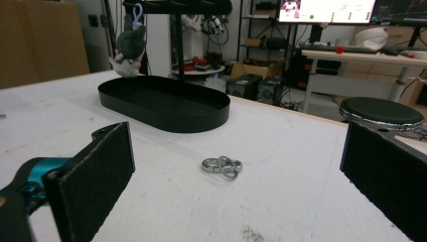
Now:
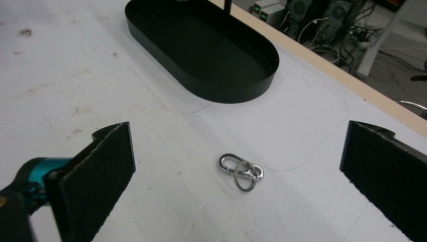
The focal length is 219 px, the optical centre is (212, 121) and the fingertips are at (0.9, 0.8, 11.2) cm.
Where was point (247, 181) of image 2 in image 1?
[230, 173]
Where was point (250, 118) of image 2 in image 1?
[219, 138]
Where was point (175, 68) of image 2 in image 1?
[149, 114]
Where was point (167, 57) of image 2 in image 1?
[141, 109]
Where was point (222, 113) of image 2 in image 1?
[195, 139]
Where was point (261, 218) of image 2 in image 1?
[250, 194]
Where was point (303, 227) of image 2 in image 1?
[287, 192]
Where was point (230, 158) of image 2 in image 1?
[211, 161]
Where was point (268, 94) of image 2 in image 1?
[228, 123]
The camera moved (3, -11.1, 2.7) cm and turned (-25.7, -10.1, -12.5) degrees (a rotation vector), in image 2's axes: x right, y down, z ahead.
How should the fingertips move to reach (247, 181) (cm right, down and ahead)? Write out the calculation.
Match in image 1: (230, 173)
Lens distortion: small
Corrected for the turn = (230, 173) rotated by (25.7, 10.1, 12.5) degrees = (269, 81)
Shift in y = 81 - 181 = -100 px
Pixels from centre = 81 - 121 = -40 px
Depth = (focal length * move down - pixels from centre * move ahead) / shift = (219 * (-11.1) - (-40) * 2.7) / (-100) = (-2430.9 - (-108)) / (-100) = -2322.9 / (-100) = 23.2 cm
Right of the camera = (x - centre x) * depth / focal length = (247 - 212) * 23.2 / 219 = 3.7 cm
Down from the camera = (y - centre y) * depth / focal length = (181 - 121) * 23.2 / 219 = 6.4 cm
Offset = (right, down, depth) - fingertips = (3.7, 6.4, 23.2) - (0.9, 0.8, 11.2) = (2.8, 5.6, 12.0) cm
Between the fingers? no
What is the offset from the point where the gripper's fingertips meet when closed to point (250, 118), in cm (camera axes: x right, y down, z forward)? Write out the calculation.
Match in image 1: (219, 138)
Lens distortion: small
Corrected for the turn = (219, 138) rotated by (25.7, 10.1, 12.5) degrees = (268, 41)
Shift in y = 41 - 118 = -77 px
Pixels from centre = 41 - 121 = -80 px
Depth = (focal length * move down - pixels from centre * move ahead) / shift = (219 * (-11.1) - (-80) * 2.7) / (-77) = (-2430.9 - (-216)) / (-77) = -2214.9 / (-77) = 28.8 cm
Right of the camera = (x - centre x) * depth / focal length = (250 - 212) * 28.8 / 219 = 5.0 cm
Down from the camera = (y - centre y) * depth / focal length = (118 - 121) * 28.8 / 219 = -0.4 cm
Offset = (right, down, depth) - fingertips = (5.0, -0.4, 28.8) - (0.9, 0.8, 11.2) = (4.1, -1.2, 17.6) cm
Between the fingers? no
